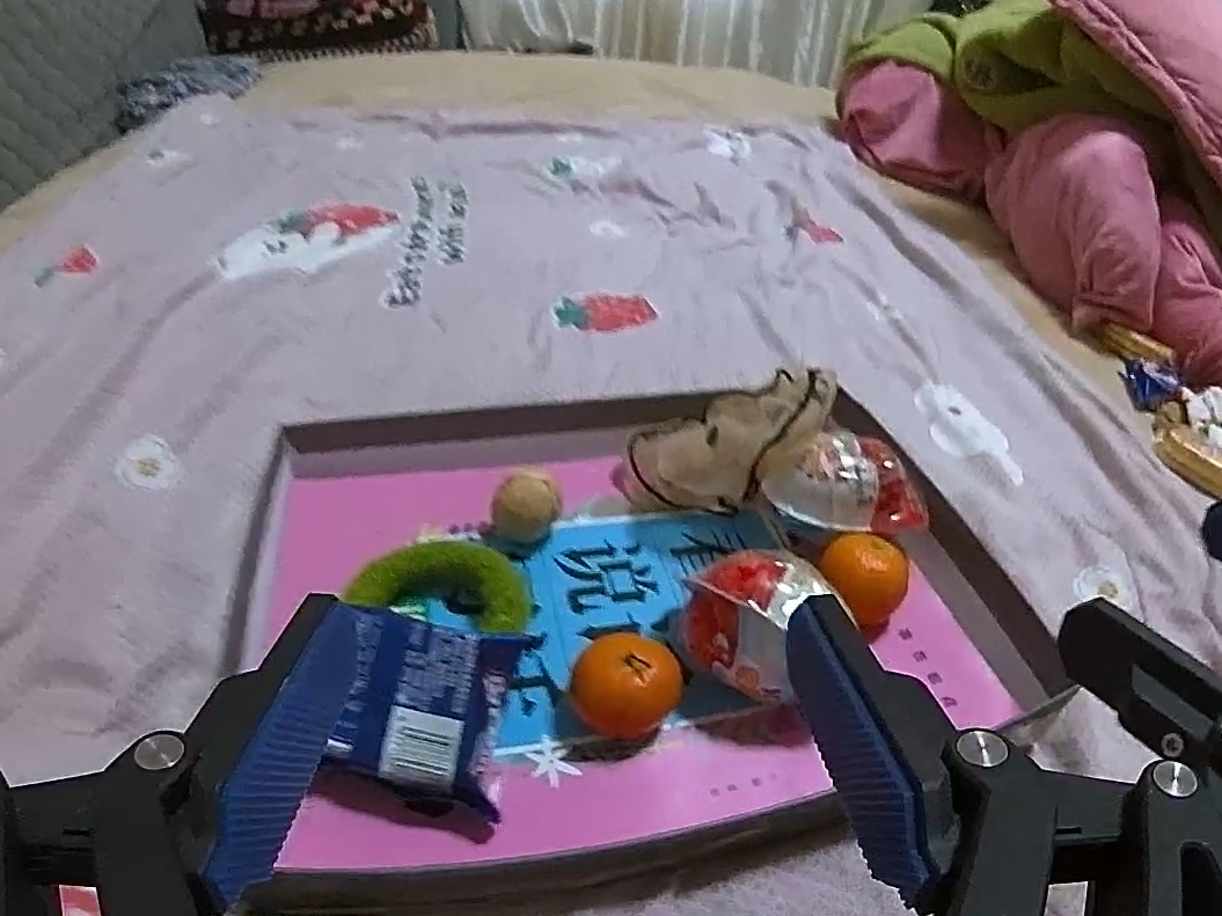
If a photographer sorted just the blue snack packet seen at column 417, row 705 and the beige cloth pouch into near and far layers, would the blue snack packet seen at column 417, row 705 go in the foreground or the background?
A: the foreground
B: the background
A: the foreground
If the image were flipped top-to-bottom, would the beige cloth pouch lie to the left or right of the blue snack packet seen at column 417, row 705?
A: left
B: right
B: right
If the beige cloth pouch and the blue snack packet seen at column 417, row 705 were packed into a tray keeping their left-to-right order from the photo, which end would the beige cloth pouch go in, left or right?
A: left
B: right
B: right
If the picture loses rows of pixels from its top, does the blue snack packet seen at column 417, row 705 outlast the beige cloth pouch?
A: no
B: yes
B: yes
Using a heat-style depth colormap where near is light and far is dark, would the blue snack packet seen at column 417, row 705 or the walnut be the lighter patch? Choose the blue snack packet seen at column 417, row 705 or the walnut.
A: the walnut
B: the blue snack packet
B: the blue snack packet
Suppose the image is mirrored top-to-bottom; is the beige cloth pouch then positioned higher in it than the blue snack packet seen at column 417, row 705?
A: yes
B: no
B: no
